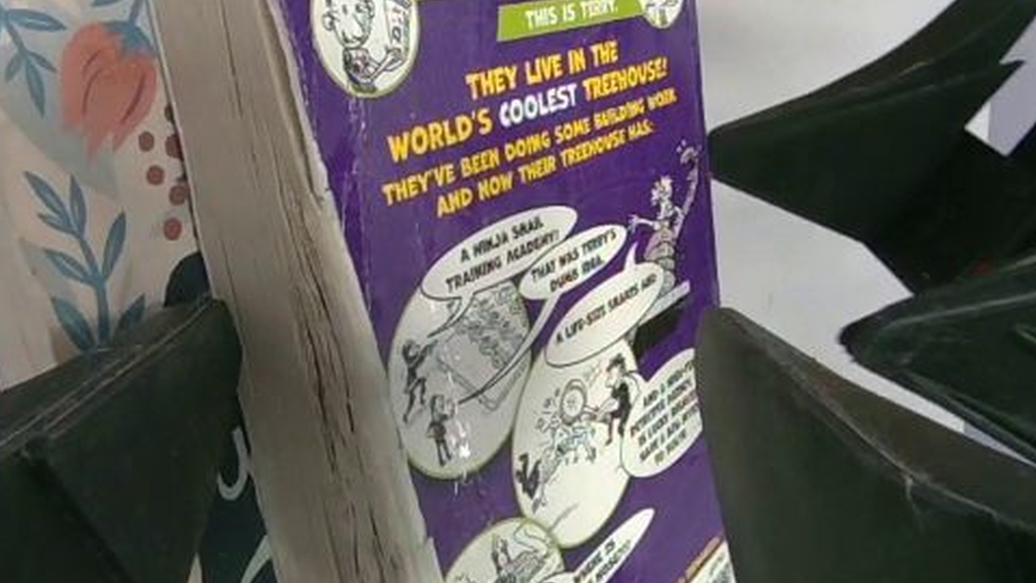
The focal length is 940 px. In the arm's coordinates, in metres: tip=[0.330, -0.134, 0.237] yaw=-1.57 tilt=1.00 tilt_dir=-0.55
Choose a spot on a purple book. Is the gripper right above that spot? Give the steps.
Purple book: pixel (449, 185)
Where the gripper would land: (440, 315)
Gap right in the image ≈ 0.002 m
Gap up in the image ≈ 0.021 m
Image right, in the arm's axes = (cos(yaw), sin(yaw)) = (cos(-1.57), sin(-1.57)) = (0.001, -1.000)
Image up, in the arm's axes = (-sin(yaw), cos(yaw)) = (1.000, 0.001)
Move = gap right × image right + gap up × image up = 0.002 × (0.001, -1.000) + 0.021 × (1.000, 0.001) = (0.021, -0.002) m
Goal = tip + move = (0.330, -0.134) + (0.021, -0.002) = (0.351, -0.136) m
Length of the move = √(0.021² + (-0.002)²) = 0.021 m
Lined up (within 0.02 m)? 0.021 ≥ 0.02, so no
